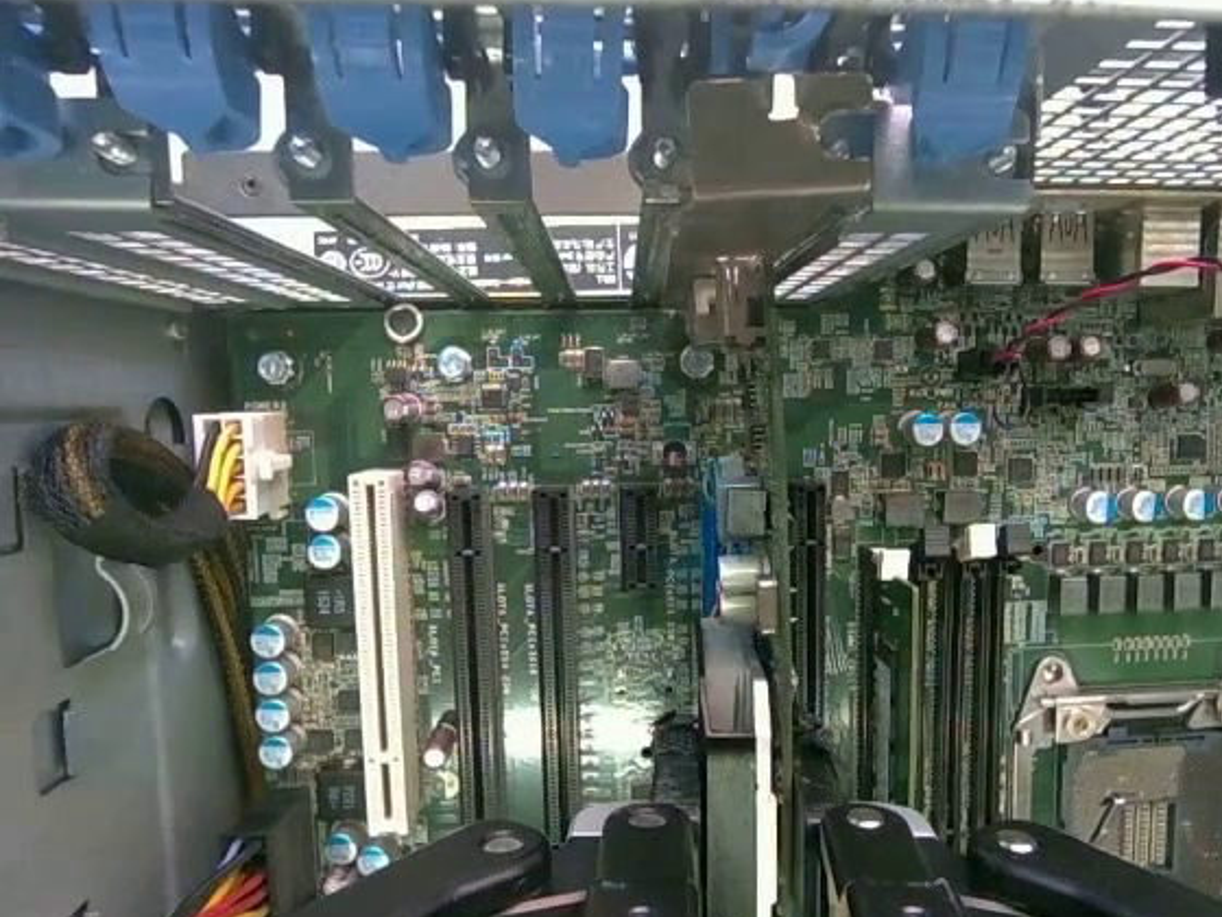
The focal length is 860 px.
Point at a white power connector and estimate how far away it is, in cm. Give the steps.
Pixel: (265, 463)
Opposite edges: (243, 413), (243, 518)
Apparent size = 518 − 413 = 105 px
Actual size ≈ 2.2 cm
Distance from the camera = focal length × actual size ÷ apparent size = 860 × 2.2 ÷ 105 = 18.0 cm
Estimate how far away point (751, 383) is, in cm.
21.2
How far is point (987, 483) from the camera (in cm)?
21.9
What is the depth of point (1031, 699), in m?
0.225
